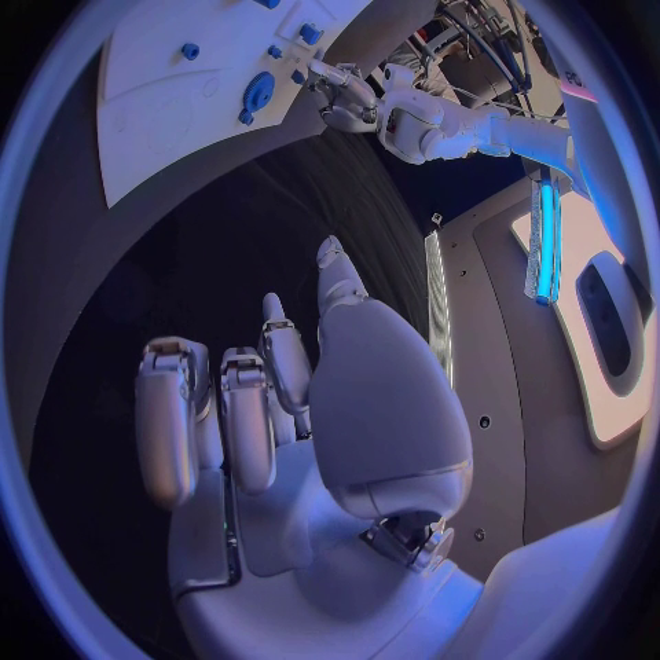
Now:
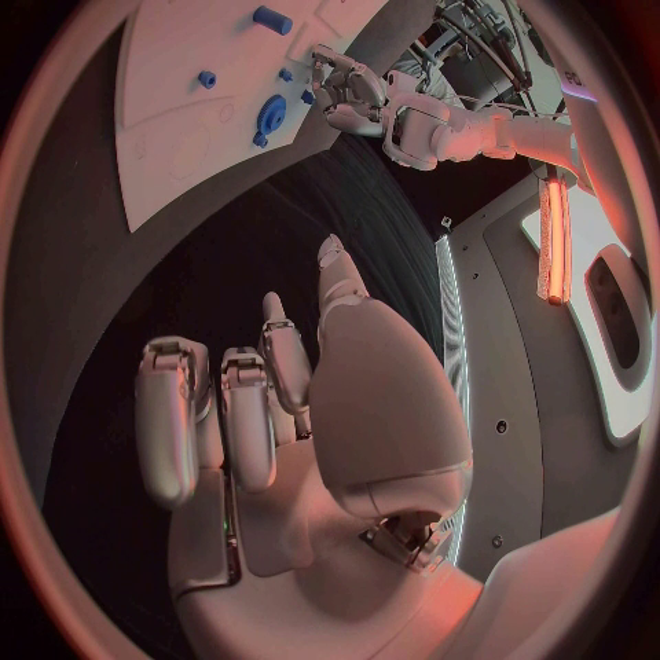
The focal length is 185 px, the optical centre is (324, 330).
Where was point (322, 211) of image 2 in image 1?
[311, 197]
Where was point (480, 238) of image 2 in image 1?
[470, 236]
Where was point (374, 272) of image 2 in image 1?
[362, 262]
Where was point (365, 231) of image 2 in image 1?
[354, 221]
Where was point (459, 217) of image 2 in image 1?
[450, 215]
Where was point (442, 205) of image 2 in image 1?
[433, 200]
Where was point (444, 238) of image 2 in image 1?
[434, 234]
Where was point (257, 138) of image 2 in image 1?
[243, 115]
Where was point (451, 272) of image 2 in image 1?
[439, 269]
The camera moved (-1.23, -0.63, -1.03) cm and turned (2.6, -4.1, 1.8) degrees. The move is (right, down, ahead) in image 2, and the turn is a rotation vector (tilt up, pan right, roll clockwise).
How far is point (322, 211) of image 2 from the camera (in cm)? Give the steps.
Same point in image 1: (311, 197)
Lens distortion: too large to triangulate
Depth ≈ 87.6 cm
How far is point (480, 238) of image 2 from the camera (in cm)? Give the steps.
Same point in image 1: (470, 236)
Lens distortion: too large to triangulate
Depth ≈ 184.0 cm
